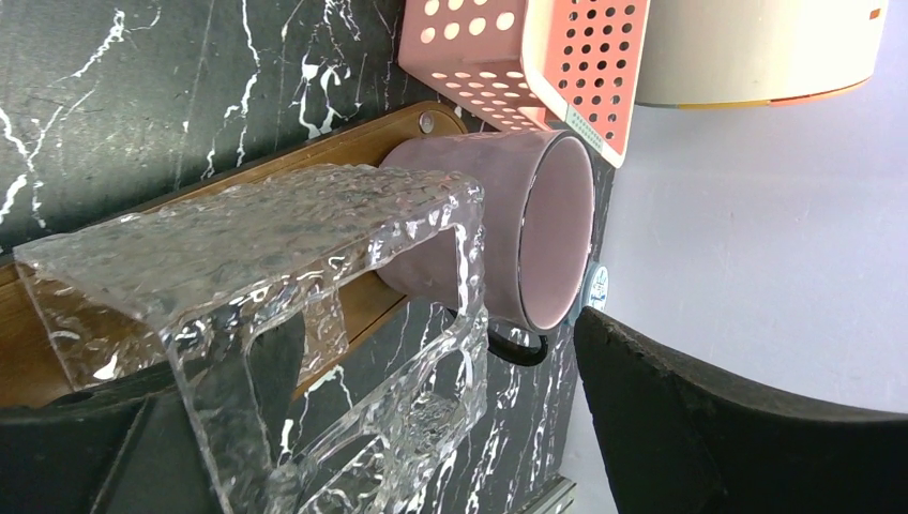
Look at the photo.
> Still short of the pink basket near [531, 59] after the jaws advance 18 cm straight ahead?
nope
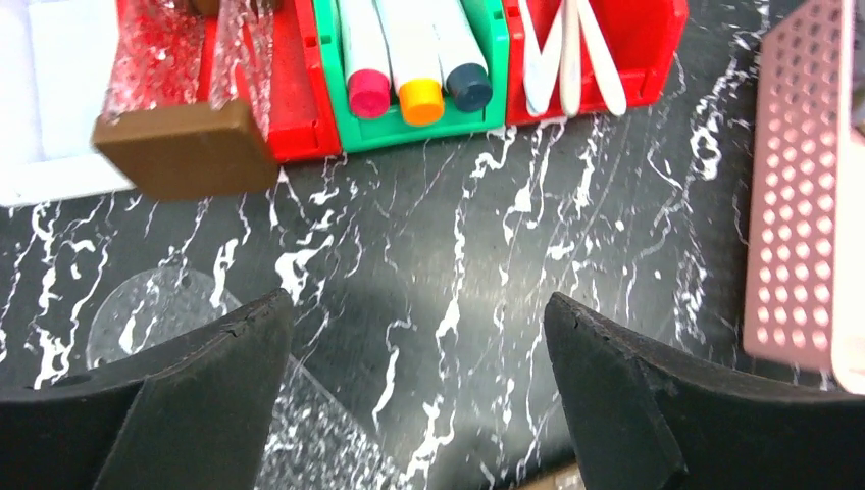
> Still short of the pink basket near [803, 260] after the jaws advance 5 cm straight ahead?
yep
